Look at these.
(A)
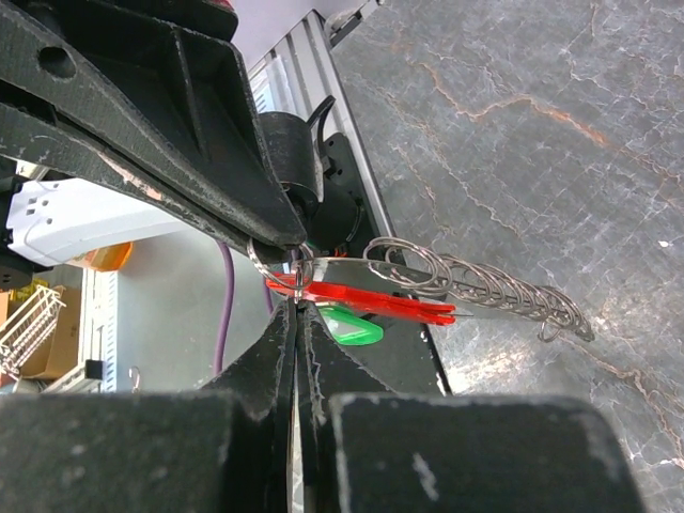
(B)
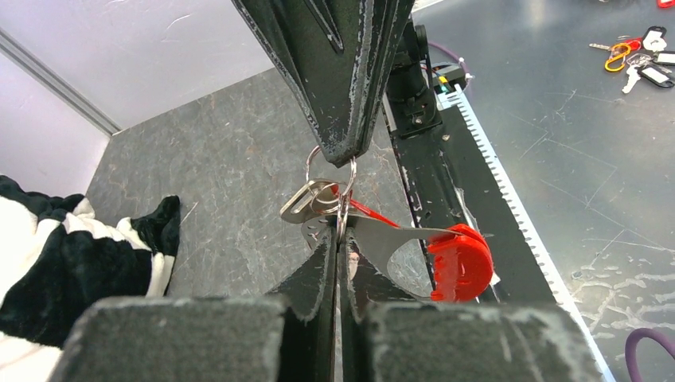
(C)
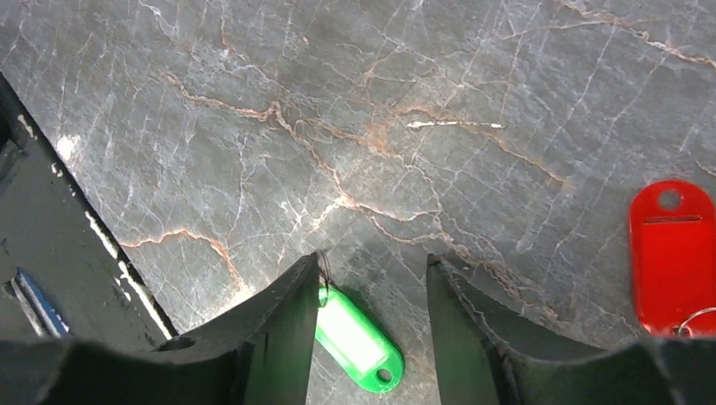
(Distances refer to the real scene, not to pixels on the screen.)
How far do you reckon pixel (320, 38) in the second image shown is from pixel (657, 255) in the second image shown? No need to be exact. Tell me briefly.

Looks like 16 inches.

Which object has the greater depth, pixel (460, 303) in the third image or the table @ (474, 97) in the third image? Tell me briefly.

Looks like the table @ (474, 97) in the third image.

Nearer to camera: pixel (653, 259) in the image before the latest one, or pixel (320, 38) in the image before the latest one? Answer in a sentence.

The nearer one is pixel (320, 38) in the image before the latest one.

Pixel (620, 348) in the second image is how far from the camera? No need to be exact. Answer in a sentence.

I'd estimate 12 inches.

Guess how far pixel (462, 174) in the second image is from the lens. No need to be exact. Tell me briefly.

Maybe 19 inches.

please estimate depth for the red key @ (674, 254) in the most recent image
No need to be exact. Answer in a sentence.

I'd say 5 inches.

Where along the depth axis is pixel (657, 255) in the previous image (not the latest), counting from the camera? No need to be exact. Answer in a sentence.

Pixel (657, 255) in the previous image (not the latest) sits about 13 inches away.

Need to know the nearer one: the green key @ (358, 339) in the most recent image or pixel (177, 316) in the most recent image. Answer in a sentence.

I'd say the green key @ (358, 339) in the most recent image.

